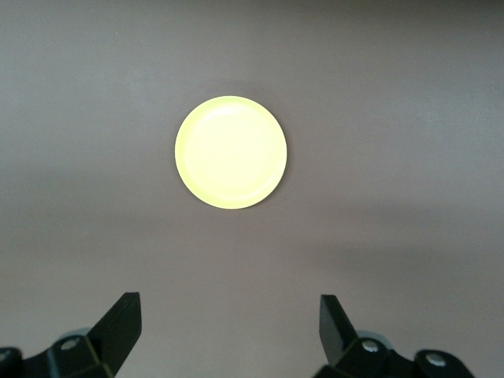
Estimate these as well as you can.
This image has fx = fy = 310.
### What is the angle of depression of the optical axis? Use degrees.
around 80°

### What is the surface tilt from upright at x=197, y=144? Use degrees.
around 86°

